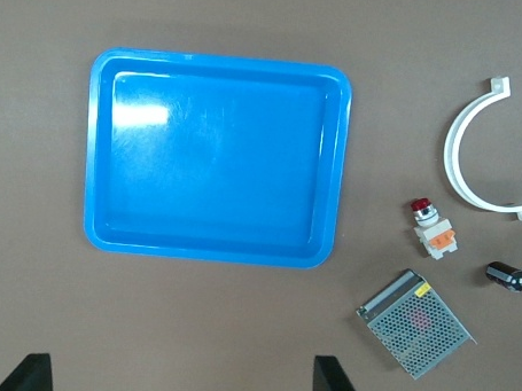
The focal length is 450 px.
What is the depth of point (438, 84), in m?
0.587
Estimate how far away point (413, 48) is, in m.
0.579
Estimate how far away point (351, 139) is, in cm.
59.9
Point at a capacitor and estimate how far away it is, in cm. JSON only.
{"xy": [513, 279], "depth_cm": 57.0}
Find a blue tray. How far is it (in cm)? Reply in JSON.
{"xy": [215, 153], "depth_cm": 60.2}
